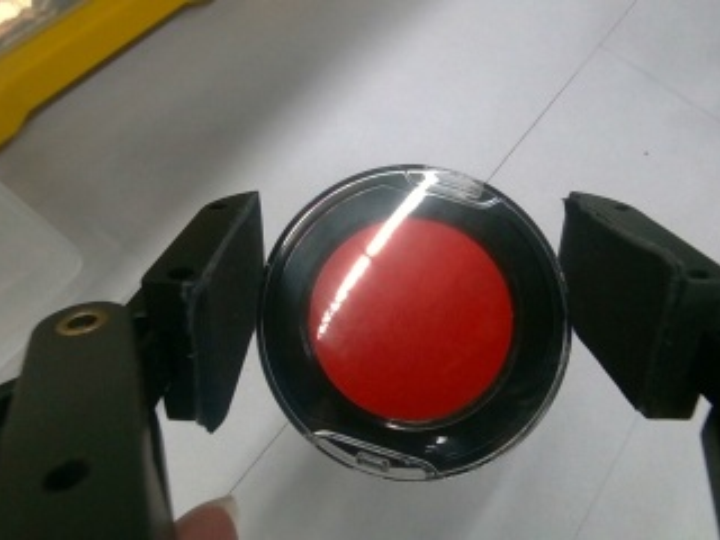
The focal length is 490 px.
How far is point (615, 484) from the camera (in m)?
0.16
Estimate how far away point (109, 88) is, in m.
0.20
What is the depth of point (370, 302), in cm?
8.8
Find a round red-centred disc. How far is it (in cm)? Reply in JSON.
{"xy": [410, 307], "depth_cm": 8.7}
